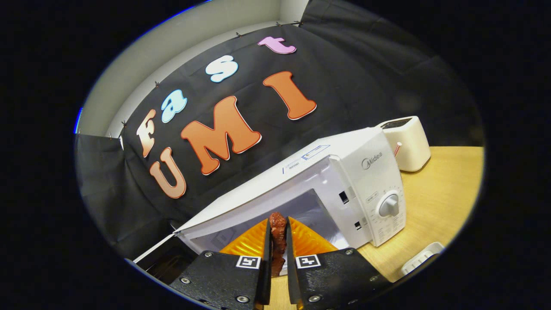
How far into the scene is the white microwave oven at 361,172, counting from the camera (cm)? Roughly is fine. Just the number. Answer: 14
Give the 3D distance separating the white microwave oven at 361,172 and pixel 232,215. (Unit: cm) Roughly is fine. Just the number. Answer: 18
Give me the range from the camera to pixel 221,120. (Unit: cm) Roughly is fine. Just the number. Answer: 56
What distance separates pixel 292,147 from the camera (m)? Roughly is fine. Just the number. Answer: 0.58
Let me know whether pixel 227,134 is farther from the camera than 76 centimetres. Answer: Nope
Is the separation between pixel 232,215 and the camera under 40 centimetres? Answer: Yep
